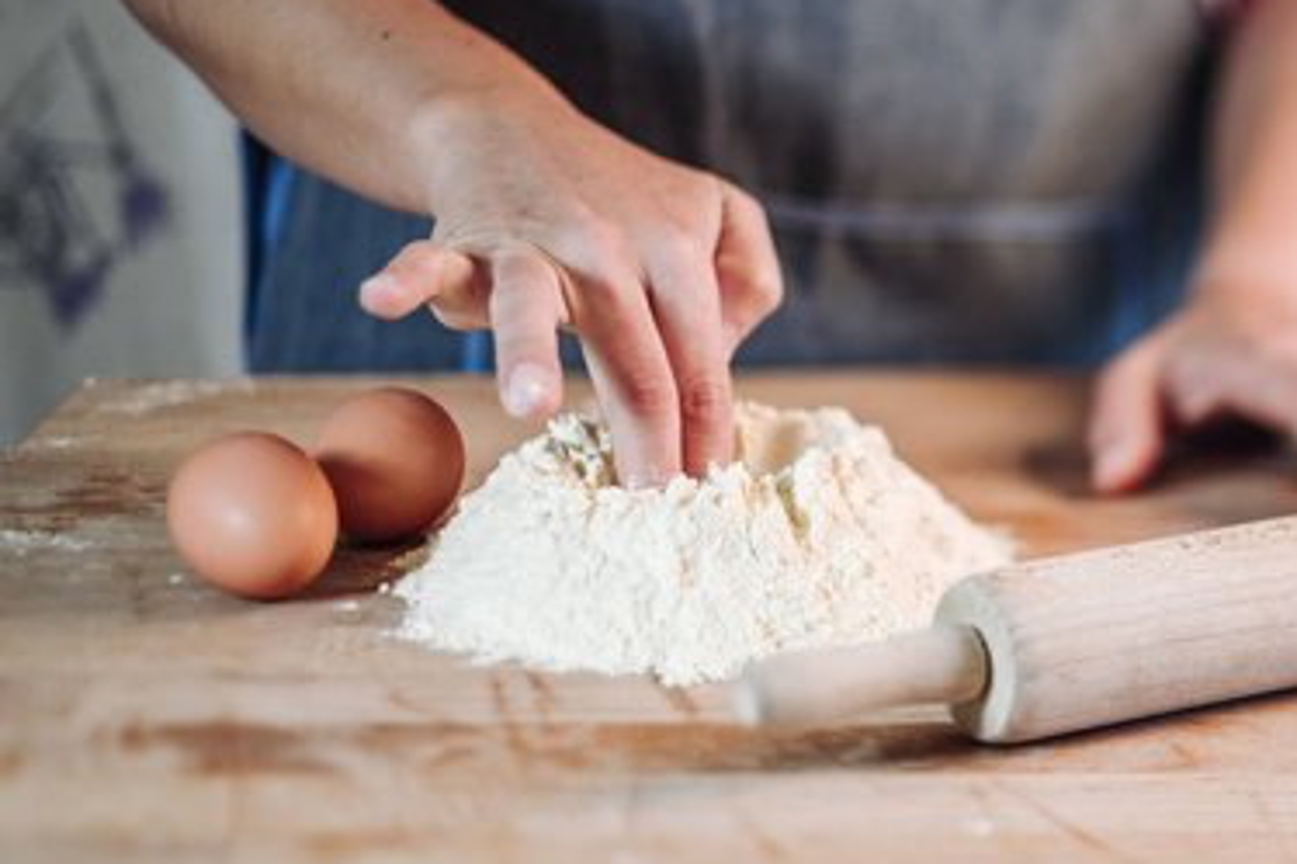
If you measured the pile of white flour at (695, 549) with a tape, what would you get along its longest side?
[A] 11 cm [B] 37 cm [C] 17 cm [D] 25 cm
C
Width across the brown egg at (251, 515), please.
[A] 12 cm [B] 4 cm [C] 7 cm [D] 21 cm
B
